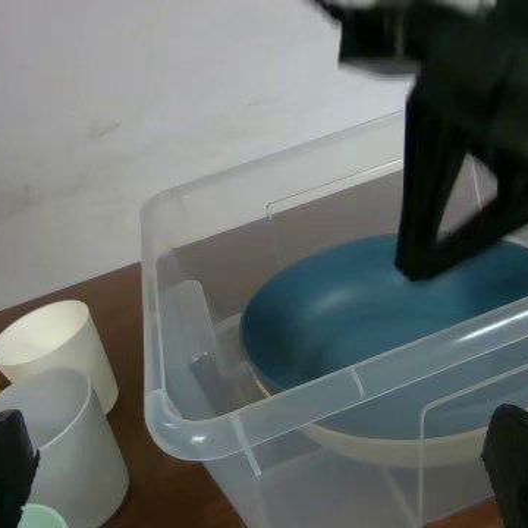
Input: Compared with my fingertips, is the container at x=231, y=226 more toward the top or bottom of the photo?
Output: top
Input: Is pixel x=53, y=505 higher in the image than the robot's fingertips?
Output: no
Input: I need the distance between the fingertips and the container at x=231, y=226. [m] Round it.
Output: around 0.32 m
